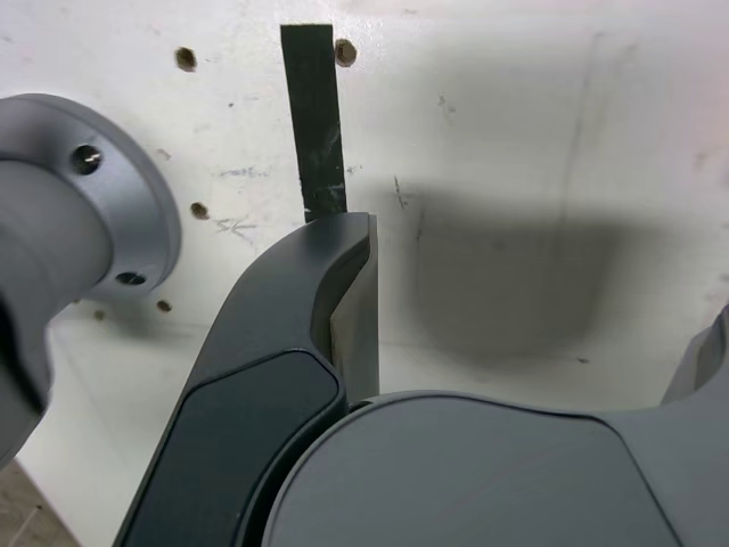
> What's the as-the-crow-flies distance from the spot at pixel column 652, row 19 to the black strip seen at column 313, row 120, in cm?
11.6 centimetres
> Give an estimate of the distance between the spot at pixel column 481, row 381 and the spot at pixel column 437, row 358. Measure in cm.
2.7 centimetres
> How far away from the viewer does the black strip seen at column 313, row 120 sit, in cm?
17.2 centimetres
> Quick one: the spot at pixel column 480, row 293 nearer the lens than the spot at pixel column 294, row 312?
no
